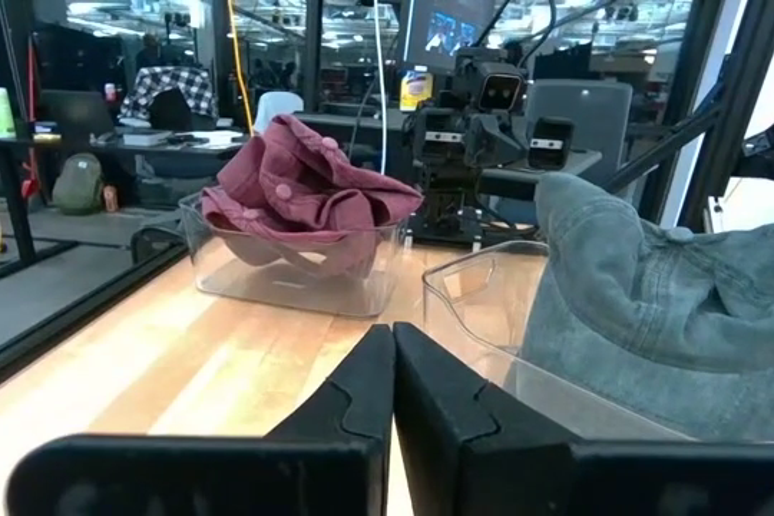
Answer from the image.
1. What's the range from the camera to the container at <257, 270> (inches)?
21.3
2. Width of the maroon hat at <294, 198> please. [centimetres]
19.3
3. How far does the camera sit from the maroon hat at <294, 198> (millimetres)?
500
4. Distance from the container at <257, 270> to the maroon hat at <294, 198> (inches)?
3.9
